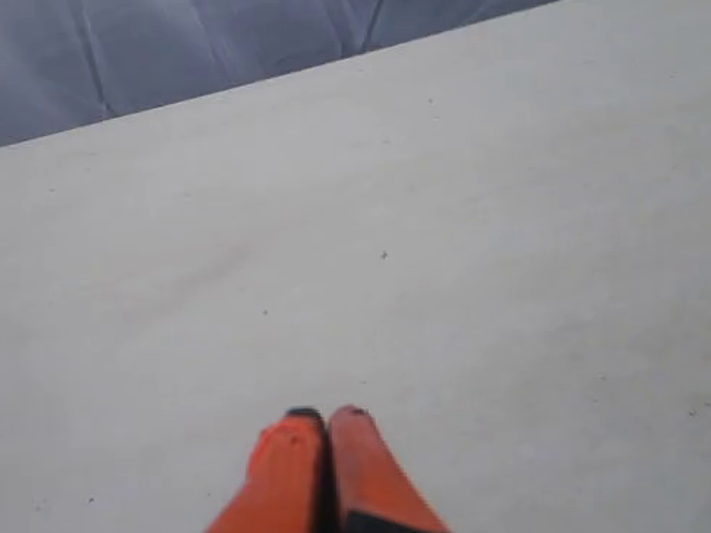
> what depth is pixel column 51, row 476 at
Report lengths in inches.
15.2 inches
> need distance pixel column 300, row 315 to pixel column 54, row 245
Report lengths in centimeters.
20.1 centimeters
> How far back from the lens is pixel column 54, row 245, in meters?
0.508 meters
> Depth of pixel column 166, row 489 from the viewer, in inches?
14.6 inches
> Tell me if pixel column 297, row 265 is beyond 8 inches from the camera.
Yep
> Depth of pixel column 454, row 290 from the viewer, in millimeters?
431 millimeters
